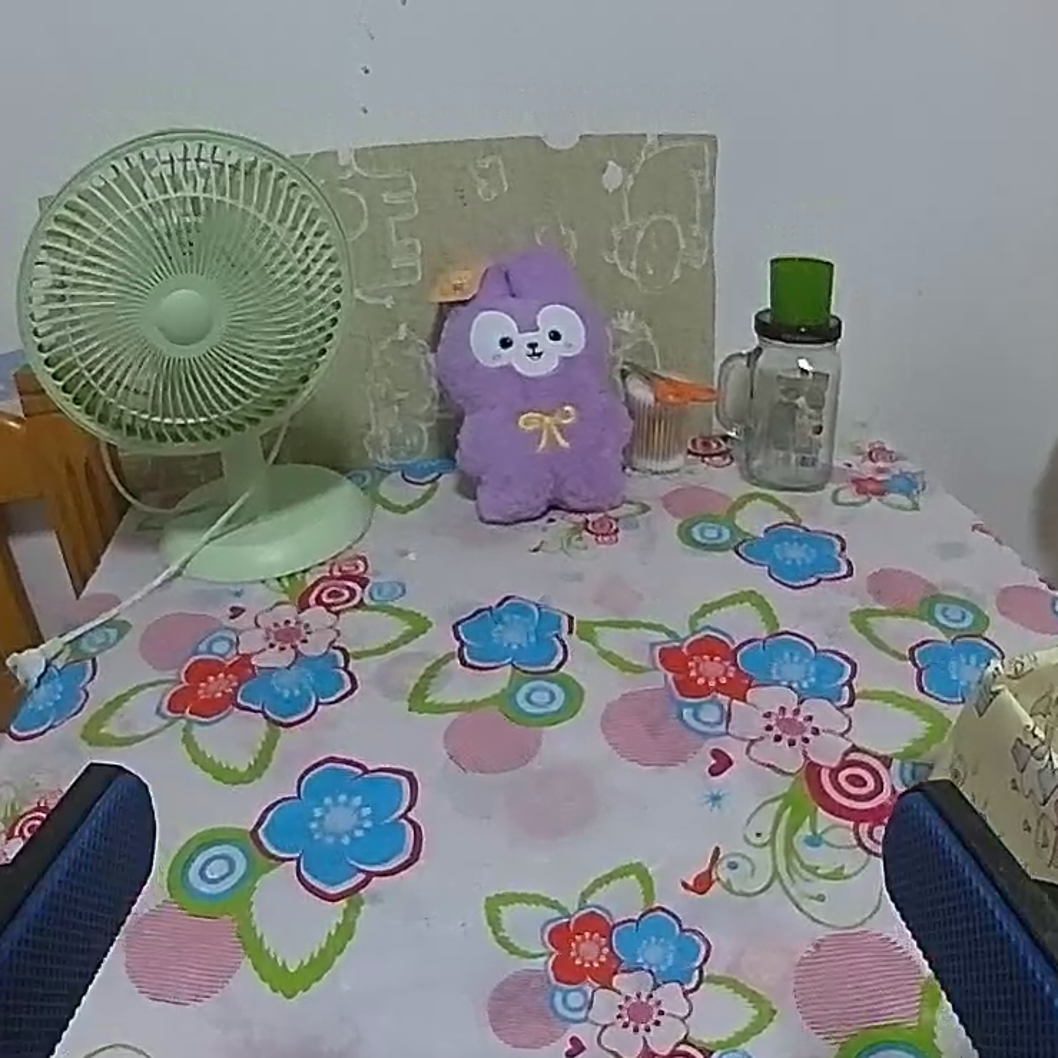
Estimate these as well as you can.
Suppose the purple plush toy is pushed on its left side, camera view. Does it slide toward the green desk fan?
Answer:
no
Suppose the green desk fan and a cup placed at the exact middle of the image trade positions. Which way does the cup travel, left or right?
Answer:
left
